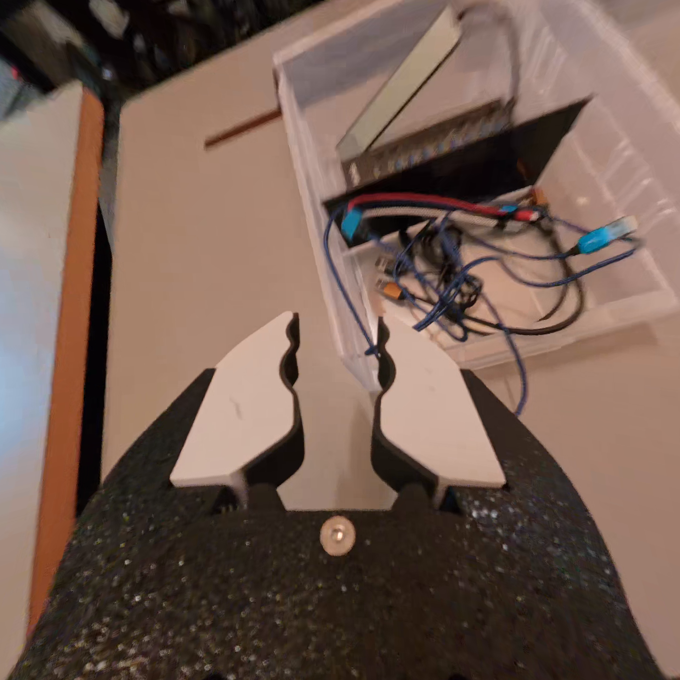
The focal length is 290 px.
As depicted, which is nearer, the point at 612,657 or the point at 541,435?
the point at 612,657

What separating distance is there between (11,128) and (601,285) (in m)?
0.819

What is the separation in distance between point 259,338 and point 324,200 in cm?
16.4

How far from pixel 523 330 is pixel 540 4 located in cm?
24.7

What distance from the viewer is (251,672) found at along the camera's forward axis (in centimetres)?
3.6

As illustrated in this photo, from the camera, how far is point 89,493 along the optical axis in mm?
311

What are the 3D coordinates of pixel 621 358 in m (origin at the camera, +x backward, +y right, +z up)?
(-0.219, 0.216, -0.014)

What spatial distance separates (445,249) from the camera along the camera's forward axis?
261 mm

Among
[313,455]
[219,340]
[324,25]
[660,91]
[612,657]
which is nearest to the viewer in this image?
[612,657]

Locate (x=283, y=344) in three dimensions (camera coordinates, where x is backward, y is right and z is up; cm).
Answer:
(-10.3, -2.0, -0.2)

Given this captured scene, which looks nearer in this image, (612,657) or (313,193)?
(612,657)

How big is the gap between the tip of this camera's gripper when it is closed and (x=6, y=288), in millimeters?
478

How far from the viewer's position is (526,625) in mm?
40

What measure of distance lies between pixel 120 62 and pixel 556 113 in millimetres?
2395

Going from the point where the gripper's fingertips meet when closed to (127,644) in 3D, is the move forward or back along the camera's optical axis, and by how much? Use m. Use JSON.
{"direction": "back", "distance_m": 0.105}

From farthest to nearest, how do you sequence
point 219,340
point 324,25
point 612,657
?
point 324,25
point 219,340
point 612,657

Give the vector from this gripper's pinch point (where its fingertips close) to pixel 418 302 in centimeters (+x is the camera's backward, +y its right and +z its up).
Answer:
(-12.5, 7.5, 2.4)

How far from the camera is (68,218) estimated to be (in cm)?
36.2

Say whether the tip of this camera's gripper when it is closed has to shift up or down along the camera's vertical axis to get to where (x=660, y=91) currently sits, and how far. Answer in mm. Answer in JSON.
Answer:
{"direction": "up", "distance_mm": 128}

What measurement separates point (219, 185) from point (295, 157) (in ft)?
0.701

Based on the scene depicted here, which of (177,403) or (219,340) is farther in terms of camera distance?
(219,340)

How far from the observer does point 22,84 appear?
215.1cm

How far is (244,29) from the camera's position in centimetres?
136.8

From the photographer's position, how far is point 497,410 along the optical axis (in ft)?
0.255

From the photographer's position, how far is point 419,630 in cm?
3.9

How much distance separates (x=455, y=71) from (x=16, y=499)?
639 mm

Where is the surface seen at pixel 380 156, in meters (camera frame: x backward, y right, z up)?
(-0.290, 0.041, 0.186)
